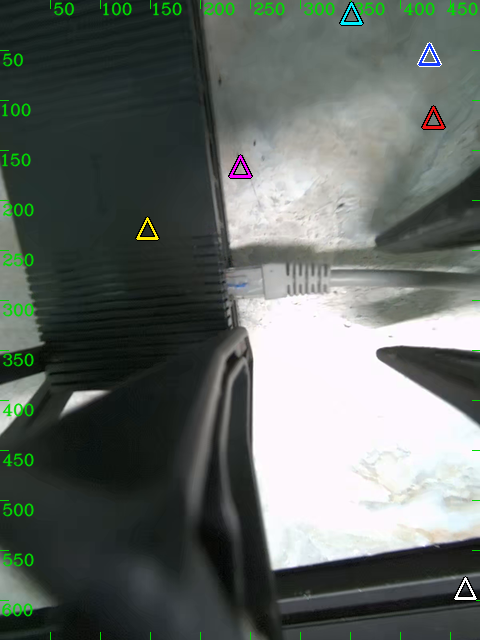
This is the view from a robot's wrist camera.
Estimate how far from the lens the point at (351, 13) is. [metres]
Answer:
0.086 m
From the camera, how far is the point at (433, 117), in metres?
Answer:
0.092 m
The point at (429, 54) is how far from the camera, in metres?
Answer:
0.088 m
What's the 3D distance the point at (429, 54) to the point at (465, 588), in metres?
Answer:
0.229 m
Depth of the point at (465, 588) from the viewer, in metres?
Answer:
0.141 m
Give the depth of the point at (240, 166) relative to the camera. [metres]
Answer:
0.102 m
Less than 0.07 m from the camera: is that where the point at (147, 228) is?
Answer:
No
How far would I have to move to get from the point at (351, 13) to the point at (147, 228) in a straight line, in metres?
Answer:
0.100 m
